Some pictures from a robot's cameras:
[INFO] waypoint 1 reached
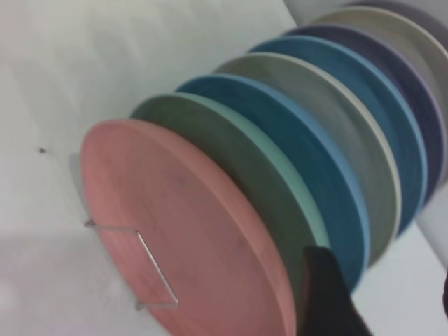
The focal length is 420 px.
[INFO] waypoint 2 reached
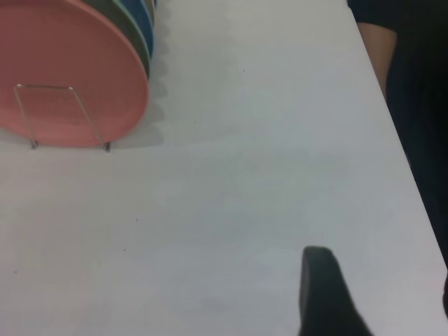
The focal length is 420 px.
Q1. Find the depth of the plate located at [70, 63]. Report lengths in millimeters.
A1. About 423 mm

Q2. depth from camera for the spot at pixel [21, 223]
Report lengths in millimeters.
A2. About 452 mm

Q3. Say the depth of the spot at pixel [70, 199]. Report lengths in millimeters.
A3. About 469 mm

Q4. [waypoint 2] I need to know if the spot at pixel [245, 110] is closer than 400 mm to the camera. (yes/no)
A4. No

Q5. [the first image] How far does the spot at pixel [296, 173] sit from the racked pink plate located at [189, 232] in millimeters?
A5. About 82 mm

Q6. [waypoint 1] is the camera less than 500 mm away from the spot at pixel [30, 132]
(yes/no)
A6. Yes

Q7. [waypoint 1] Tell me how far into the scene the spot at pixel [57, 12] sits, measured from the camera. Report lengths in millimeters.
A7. About 385 mm

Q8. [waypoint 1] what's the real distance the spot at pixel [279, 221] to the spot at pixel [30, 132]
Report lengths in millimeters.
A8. About 237 mm

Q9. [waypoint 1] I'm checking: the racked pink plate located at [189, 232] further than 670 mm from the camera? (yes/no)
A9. No

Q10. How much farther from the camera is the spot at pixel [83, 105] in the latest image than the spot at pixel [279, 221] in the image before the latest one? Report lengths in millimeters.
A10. 243 mm

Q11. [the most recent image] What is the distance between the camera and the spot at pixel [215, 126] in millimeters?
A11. About 530 mm

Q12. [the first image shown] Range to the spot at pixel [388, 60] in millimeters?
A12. About 293 mm

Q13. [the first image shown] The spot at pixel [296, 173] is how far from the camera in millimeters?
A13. About 237 mm

